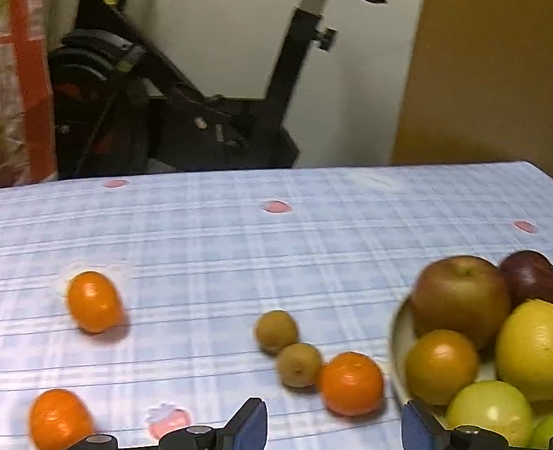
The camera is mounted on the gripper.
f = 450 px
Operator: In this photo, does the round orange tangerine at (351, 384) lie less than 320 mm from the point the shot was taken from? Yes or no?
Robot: yes
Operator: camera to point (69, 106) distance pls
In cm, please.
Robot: 115.8
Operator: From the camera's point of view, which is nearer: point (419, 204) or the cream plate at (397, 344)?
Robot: cream plate at (397, 344)
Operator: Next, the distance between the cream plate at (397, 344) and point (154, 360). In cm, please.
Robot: 15.1
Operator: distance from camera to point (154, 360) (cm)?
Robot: 26.8
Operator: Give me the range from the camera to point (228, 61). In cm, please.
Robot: 131.1
